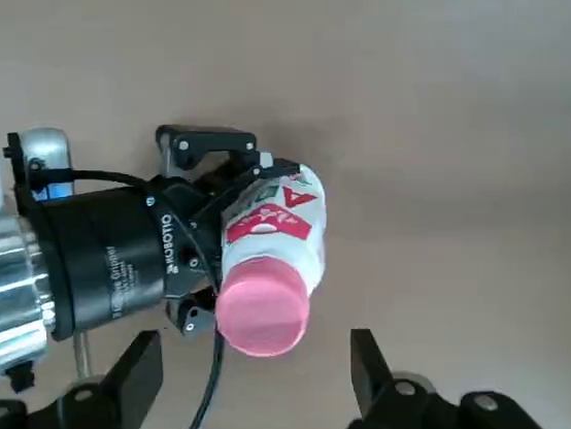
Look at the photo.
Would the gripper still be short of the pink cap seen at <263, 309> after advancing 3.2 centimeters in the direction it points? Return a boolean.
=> false
